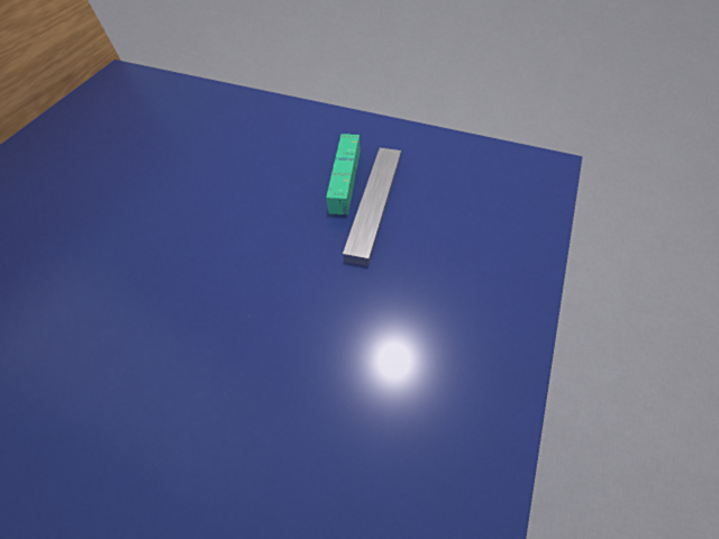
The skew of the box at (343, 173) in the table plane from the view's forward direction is 11°.
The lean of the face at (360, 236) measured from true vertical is 90°.
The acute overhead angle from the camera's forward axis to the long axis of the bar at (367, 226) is 19°.
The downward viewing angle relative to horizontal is 56°.
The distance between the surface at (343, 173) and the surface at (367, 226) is 8.9 cm.
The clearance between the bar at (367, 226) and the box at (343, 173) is 1.5 cm.
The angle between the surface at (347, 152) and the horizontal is 0°.
